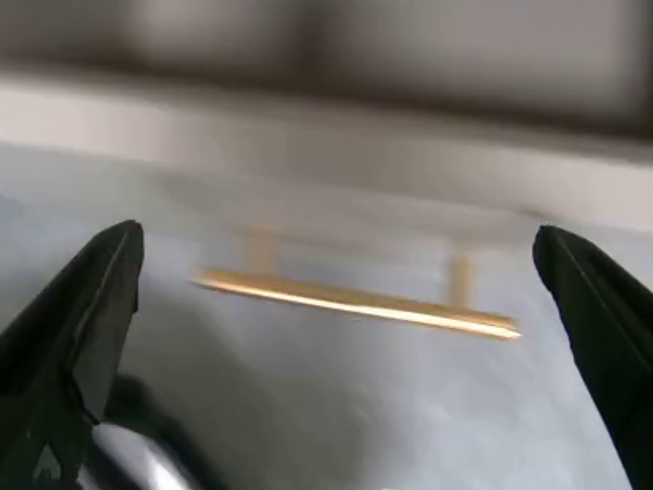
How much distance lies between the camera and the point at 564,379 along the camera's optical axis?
0.296 metres

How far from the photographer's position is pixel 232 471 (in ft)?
1.004

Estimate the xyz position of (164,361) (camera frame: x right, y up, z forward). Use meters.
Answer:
(-0.100, -0.072, 0.314)

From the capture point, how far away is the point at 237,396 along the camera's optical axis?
31.0 cm

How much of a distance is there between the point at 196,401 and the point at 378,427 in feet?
0.362

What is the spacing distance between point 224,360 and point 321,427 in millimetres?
70

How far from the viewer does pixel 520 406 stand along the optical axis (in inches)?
11.69

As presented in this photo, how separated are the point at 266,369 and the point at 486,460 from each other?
0.137 metres

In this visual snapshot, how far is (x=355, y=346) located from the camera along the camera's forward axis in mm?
306

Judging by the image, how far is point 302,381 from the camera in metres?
0.308

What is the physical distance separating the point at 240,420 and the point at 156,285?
97 millimetres

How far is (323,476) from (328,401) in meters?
0.043

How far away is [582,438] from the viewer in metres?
0.294

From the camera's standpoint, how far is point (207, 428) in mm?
309

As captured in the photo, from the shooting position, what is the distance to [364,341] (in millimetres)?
306

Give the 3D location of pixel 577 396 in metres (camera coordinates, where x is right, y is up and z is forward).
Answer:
(0.141, -0.085, 0.296)

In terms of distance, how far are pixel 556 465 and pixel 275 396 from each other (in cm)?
16.3

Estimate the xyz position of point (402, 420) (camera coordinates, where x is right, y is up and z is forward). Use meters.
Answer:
(0.044, -0.102, 0.302)
